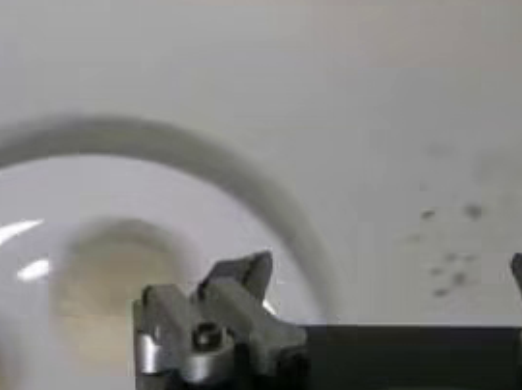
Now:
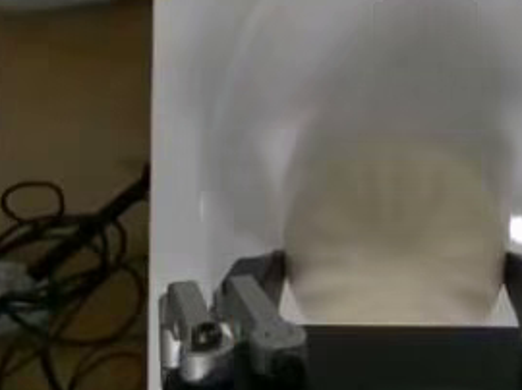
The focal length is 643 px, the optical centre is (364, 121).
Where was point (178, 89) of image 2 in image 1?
out of view
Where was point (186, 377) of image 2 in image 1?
on the gripper
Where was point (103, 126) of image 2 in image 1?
out of view
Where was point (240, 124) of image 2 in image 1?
out of view
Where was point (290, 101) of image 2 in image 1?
out of view
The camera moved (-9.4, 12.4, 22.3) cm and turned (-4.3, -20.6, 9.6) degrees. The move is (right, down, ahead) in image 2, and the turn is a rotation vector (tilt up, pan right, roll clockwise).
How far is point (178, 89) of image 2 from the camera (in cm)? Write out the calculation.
Match in image 1: out of view, so can't triangulate
Estimated depth ≈ 25.8 cm
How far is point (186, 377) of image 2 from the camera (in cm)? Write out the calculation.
Match in image 1: it moves with the camera, so can't triangulate
Estimated depth ≈ 13.9 cm
